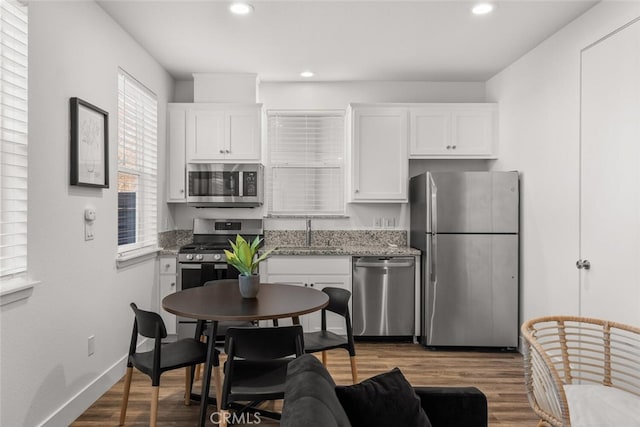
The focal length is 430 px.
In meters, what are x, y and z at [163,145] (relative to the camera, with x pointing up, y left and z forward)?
(0.69, 1.58, 4.34)

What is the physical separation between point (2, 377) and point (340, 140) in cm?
360

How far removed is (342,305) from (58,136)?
81.0 inches

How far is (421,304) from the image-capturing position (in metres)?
4.19

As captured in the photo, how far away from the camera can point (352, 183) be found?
4449 mm

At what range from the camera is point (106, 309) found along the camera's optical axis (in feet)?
10.1

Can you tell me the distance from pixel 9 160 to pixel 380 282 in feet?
10.2

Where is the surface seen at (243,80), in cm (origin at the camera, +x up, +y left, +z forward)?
(137, 79, 443)

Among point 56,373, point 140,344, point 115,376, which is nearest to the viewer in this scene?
point 56,373

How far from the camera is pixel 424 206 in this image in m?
4.08

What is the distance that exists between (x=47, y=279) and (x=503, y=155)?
4.01 m

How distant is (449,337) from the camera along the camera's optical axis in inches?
157

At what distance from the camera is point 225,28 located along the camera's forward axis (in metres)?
3.30

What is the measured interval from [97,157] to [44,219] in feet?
2.28

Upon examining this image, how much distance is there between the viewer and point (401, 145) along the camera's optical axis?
4426 mm

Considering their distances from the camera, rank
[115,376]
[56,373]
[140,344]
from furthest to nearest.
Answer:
[140,344]
[115,376]
[56,373]

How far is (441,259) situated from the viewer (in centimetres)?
398

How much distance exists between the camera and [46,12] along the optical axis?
7.84ft

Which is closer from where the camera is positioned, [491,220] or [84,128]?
[84,128]

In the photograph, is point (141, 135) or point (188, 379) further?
point (141, 135)

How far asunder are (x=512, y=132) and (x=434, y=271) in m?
1.55

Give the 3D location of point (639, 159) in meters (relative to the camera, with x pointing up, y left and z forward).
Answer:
(0.32, -1.88, 2.52)
